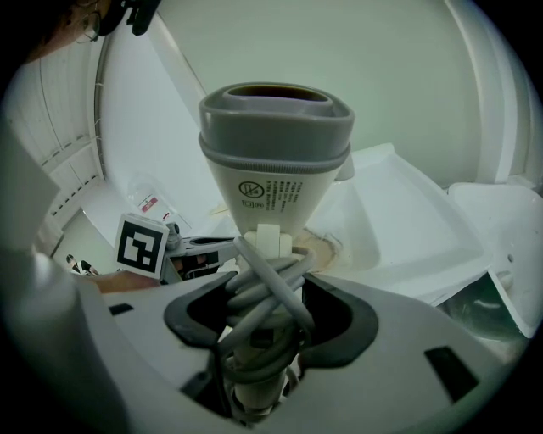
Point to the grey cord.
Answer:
(267,292)

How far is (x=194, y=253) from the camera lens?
15.9 centimetres

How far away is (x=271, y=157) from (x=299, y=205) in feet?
0.119

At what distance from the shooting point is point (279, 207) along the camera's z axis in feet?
0.264

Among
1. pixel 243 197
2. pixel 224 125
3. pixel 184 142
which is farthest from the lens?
pixel 184 142

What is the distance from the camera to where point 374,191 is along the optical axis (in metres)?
0.298

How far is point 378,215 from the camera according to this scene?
0.790 feet

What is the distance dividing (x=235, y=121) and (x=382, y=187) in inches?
16.04

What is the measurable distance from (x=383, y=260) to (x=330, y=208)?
12.32 inches

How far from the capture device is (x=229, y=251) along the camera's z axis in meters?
0.198

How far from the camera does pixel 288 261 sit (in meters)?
0.093

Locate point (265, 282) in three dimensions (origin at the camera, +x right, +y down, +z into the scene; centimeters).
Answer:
(-0.4, 4.6, 7.9)

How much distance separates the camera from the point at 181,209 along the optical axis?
1.119m

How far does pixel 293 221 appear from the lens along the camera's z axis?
3.69 inches

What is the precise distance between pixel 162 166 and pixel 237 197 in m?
1.166

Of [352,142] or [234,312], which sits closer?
[234,312]

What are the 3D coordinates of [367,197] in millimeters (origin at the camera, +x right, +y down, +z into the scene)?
(259, -47, 299)

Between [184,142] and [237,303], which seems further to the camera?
[184,142]
